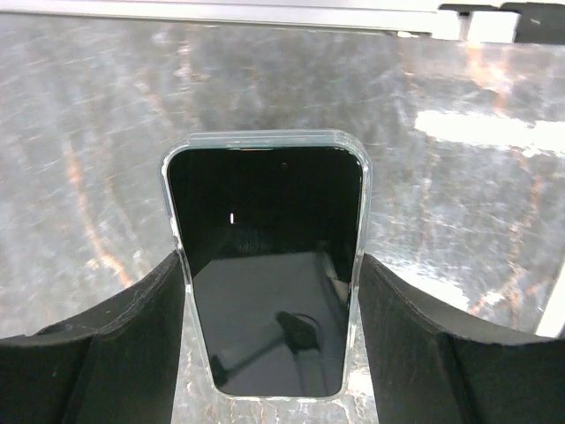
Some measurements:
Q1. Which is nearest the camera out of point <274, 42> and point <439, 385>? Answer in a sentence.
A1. Depth-wise, of point <274, 42> and point <439, 385>, the nearer is point <439, 385>.

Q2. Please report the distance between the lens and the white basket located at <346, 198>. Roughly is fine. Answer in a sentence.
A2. No white basket in view, so I can't say.

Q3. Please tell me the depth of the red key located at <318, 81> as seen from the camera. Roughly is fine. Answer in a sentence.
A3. I can't find the red key in this picture.

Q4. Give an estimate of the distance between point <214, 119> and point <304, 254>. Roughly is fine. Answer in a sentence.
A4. Between point <214, 119> and point <304, 254>, the distance is 125 mm.

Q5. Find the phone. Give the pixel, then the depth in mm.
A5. <266, 266>, 142 mm

